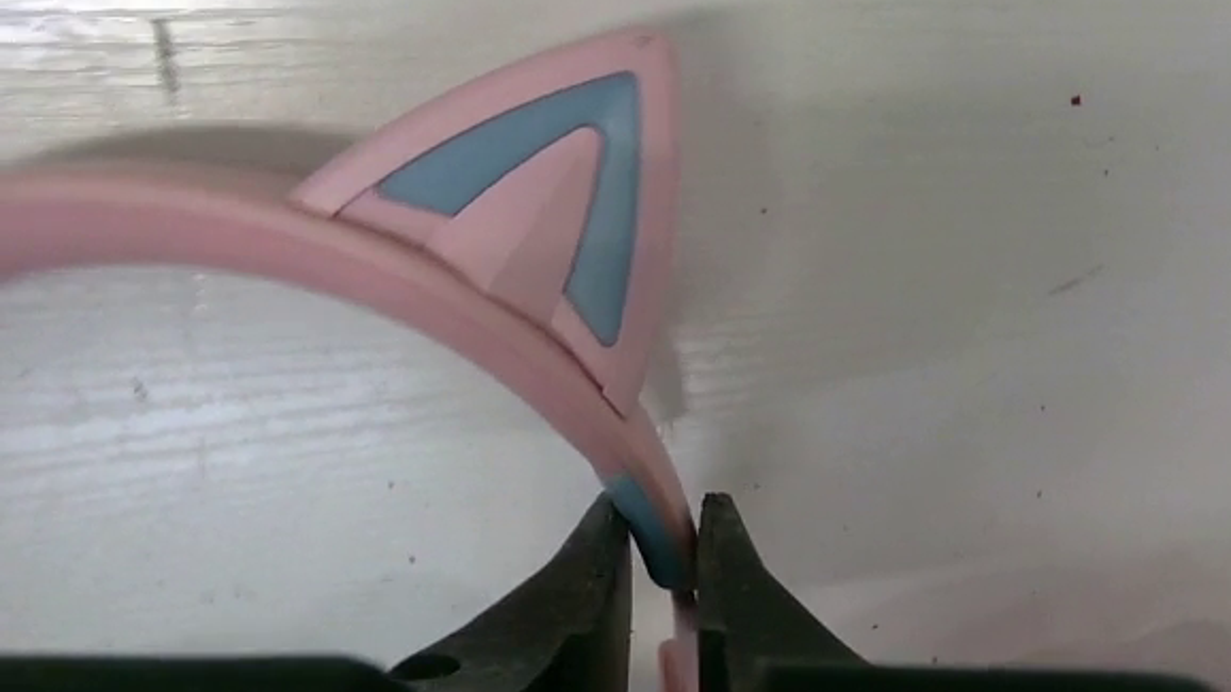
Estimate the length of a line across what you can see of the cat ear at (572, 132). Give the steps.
Physical size ~ 4.2 cm
Opposite edges: (473, 284), (637, 33)
Size in the image = sqrt((637 - 473)**2 + (284 - 33)**2) = 300 px
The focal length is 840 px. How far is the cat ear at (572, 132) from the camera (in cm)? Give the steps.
Distance from the camera = focal length * physical size / size in the image = 840 * 4.2 / 300 = 11.8 cm
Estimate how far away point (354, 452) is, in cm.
15.2
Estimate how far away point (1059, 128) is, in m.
0.150
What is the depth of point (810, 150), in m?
0.143
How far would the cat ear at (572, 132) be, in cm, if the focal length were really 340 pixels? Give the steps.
Distance from the camera = focal length * physical size / size in the image = 340 * 4.2 / 300 = 4.8 cm
